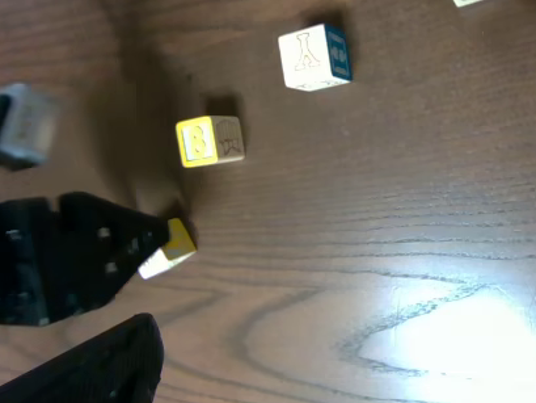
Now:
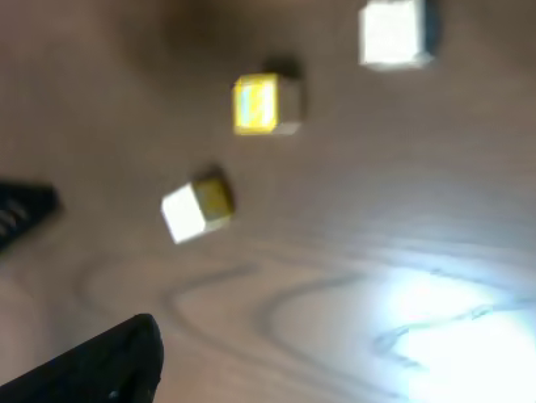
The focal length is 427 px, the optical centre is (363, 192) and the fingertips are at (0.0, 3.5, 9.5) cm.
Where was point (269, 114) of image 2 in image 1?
[210, 144]
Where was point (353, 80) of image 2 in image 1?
[285, 104]
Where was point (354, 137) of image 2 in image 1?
[294, 156]
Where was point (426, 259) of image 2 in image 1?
[376, 262]
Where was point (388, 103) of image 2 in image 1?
[319, 120]
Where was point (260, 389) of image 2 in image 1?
out of view
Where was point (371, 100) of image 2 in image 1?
[304, 119]
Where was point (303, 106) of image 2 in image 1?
[245, 134]
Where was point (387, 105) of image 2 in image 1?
[318, 122]
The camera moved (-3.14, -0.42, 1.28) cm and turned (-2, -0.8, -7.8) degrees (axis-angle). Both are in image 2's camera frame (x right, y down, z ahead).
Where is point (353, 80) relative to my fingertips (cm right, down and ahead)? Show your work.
In image 1: (285, 104)
Lens distortion: small
Corrected for the turn = (285, 104) rotated by (2, 0.8, 7.8) degrees = (304, 79)
Disparity in x = 304 - 353 = -49 px
Pixels from centre = 304 - 363 = -59 px
Depth = (focal length * move right - pixels from centre * move ahead) / disparity = (427 * (-3.14) - (-59) * 1.28) / (-49) = (-1340.78 - (-75.52)) / (-49) = -1265.26 / (-49) = 25.8 cm
Right of the camera = (x - centre x) * depth / focal length = (353 - 363) * 25.8 / 427 = -0.6 cm
Down from the camera = (y - centre y) * depth / focal length = (80 - 192) * 25.8 / 427 = -6.8 cm
Offset = (right, down, depth) - fingertips = (-0.6, -6.8, 25.8) - (0.0, 3.5, 9.5) = (-0.6, -10.3, 16.3) cm
Between the fingers? no
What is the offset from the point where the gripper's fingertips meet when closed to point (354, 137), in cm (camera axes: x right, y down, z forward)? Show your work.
In image 1: (294, 156)
Lens distortion: small
Corrected for the turn = (294, 156) rotated by (2, 0.8, 7.8) degrees = (306, 132)
Disparity in x = 306 - 354 = -48 px
Pixels from centre = 306 - 363 = -57 px
Depth = (focal length * move right - pixels from centre * move ahead) / disparity = (427 * (-3.14) - (-57) * 1.28) / (-48) = (-1340.78 - (-72.96)) / (-48) = -1267.82 / (-48) = 26.4 cm
Right of the camera = (x - centre x) * depth / focal length = (354 - 363) * 26.4 / 427 = -0.6 cm
Down from the camera = (y - centre y) * depth / focal length = (137 - 192) * 26.4 / 427 = -3.4 cm
Offset = (right, down, depth) - fingertips = (-0.6, -3.4, 26.4) - (0.0, 3.5, 9.5) = (-0.6, -6.9, 16.9) cm
Between the fingers? no
